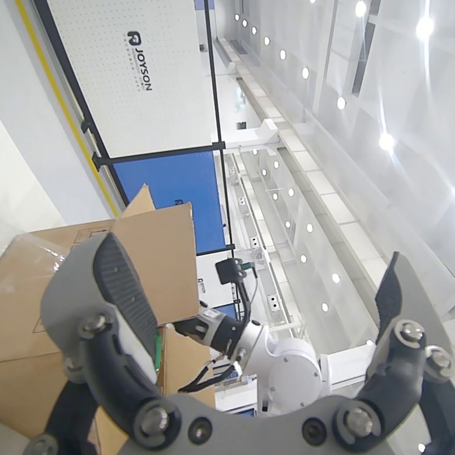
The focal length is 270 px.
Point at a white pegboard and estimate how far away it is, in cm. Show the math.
Location: (115, 55)
Endpoints: (68, 57), (197, 30)
Span in pixels = √((197 - 68)² + (57 - 30)²) = 132 px
Physical span ≈ 94.4 cm
Distance from the camera = focal length × physical span / span in pixels = 270 × 94.4 / 132 = 193.1 cm
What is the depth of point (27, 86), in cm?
152.4
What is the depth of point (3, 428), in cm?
31.8
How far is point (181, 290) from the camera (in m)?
0.314
